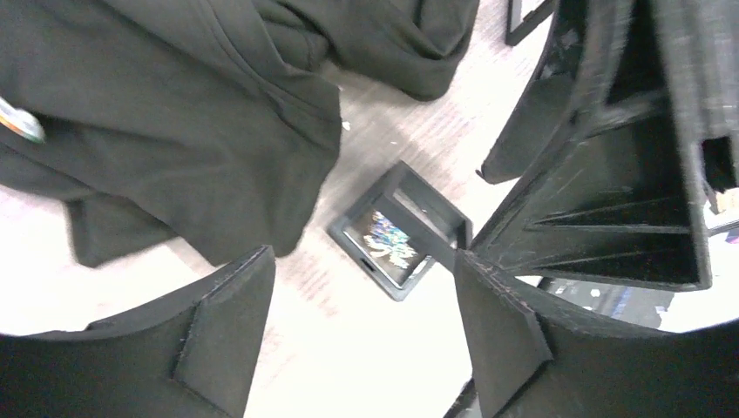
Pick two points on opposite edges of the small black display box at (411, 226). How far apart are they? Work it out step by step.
Real size ≈ 7.5 cm
Opposite edges: (366, 272), (442, 196)
Size in the image = √((442 − 366)² + (272 − 196)²) = 107 px
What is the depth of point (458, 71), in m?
0.314
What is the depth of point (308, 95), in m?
0.205
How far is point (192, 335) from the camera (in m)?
0.081
